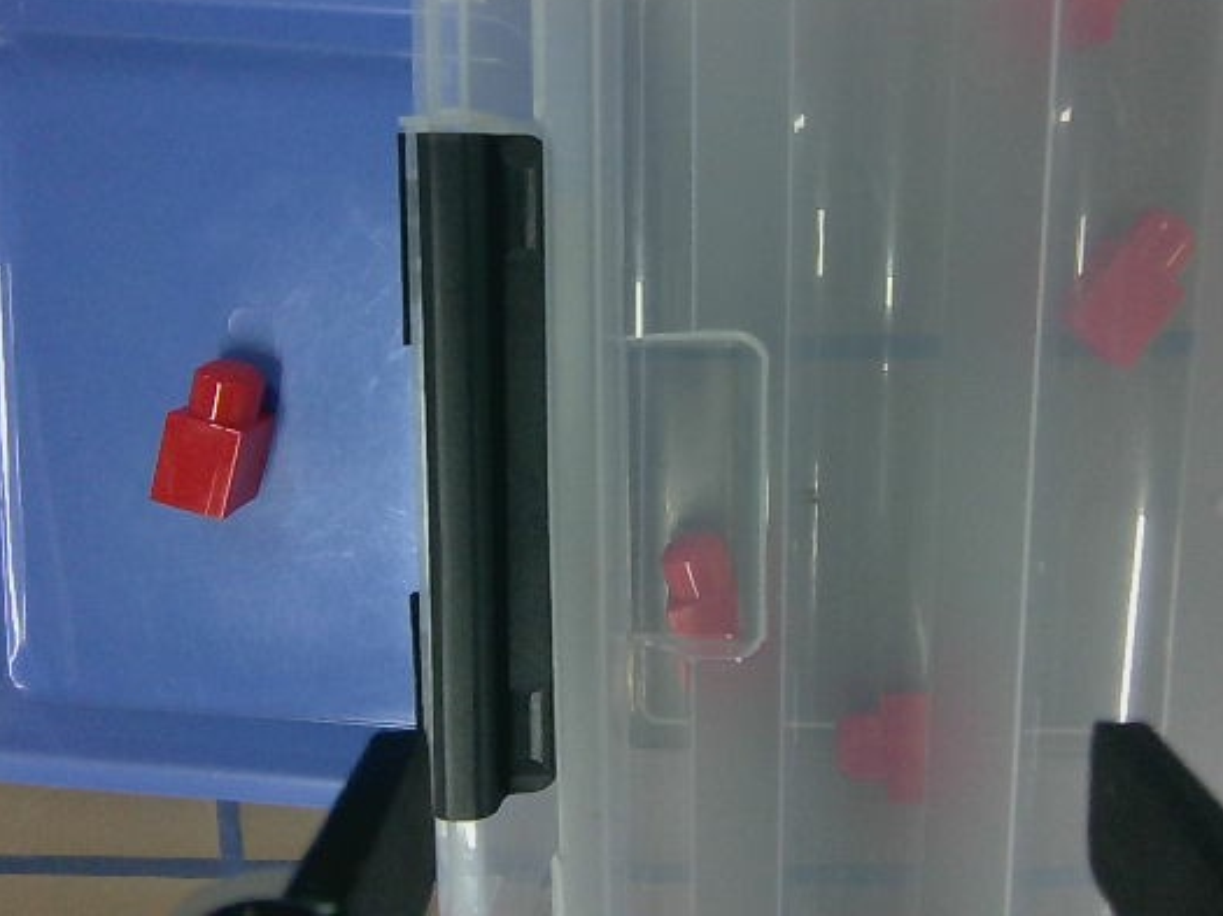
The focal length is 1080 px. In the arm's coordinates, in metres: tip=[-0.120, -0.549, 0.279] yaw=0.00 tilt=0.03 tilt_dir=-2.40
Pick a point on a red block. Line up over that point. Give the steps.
Red block: at (215, 439)
Where the gripper would land: (720, 413)
Error right in the picture ≈ -0.195 m
Error up in the picture ≈ -0.003 m
Picture right, in the arm's axes = (cos(yaw), sin(yaw)) = (cos(0.00), sin(0.00)) = (1.000, 0.000)
Picture up, in the arm's axes = (-sin(yaw), cos(yaw)) = (0.000, 1.000)
Move = error right × picture right + error up × picture up = -0.195 × (1.000, 0.000) + (-0.003) × (0.000, 1.000) = (-0.195, -0.003) m
Goal = tip + move = (-0.120, -0.549) + (-0.195, -0.003) = (-0.315, -0.552) m
Distance to move = √((-0.195)² + (-0.003)²) = 0.195 m
Lined up before the move (within 0.02 m)? 0.195 ≥ 0.02, so no
